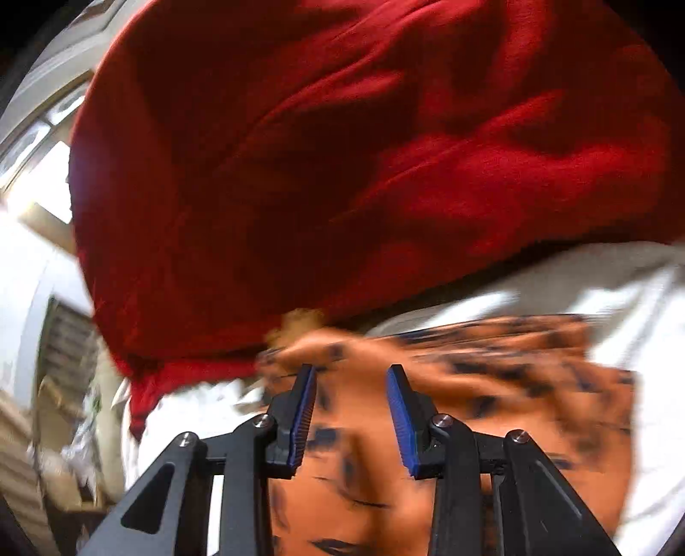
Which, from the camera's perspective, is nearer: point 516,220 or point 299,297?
point 516,220

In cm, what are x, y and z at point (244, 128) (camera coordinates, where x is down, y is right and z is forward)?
(-14.5, -8.8, 17.6)

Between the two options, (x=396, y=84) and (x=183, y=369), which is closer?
(x=396, y=84)

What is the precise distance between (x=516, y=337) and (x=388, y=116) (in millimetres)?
168

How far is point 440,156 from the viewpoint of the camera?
0.495ft

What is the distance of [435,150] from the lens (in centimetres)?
15.1

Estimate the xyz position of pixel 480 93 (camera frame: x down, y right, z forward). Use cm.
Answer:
(-14.0, 8.9, 11.9)

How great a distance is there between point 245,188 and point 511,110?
212mm

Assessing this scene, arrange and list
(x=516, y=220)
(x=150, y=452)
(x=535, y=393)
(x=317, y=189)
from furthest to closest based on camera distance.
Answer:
(x=150, y=452) > (x=317, y=189) > (x=516, y=220) > (x=535, y=393)

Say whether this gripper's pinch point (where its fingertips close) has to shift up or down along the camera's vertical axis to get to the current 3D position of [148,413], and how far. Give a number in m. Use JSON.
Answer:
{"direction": "down", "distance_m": 0.176}

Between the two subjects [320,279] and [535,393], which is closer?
[535,393]

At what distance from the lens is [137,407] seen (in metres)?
0.36

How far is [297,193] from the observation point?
0.624 ft

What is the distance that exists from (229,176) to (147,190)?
0.14m

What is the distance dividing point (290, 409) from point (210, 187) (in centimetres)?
21.6

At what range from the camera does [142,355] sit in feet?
1.15

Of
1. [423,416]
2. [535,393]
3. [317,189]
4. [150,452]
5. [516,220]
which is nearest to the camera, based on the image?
[423,416]

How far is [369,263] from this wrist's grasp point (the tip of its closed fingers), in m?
0.10

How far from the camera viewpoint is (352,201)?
18.4 centimetres

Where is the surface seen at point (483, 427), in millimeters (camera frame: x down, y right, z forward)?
(69, 73, 117)

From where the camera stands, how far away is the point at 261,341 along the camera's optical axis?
257 mm

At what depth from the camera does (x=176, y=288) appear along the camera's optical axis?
0.27 metres

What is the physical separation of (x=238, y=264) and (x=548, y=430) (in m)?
0.27

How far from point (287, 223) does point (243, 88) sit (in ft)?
0.45

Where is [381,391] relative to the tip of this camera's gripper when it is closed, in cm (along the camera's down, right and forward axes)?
(2.0, 2.0, 2.7)

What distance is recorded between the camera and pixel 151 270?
0.27 m

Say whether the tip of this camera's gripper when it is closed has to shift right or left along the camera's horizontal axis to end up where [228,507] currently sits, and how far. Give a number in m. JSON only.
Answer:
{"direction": "left", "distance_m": 0.029}
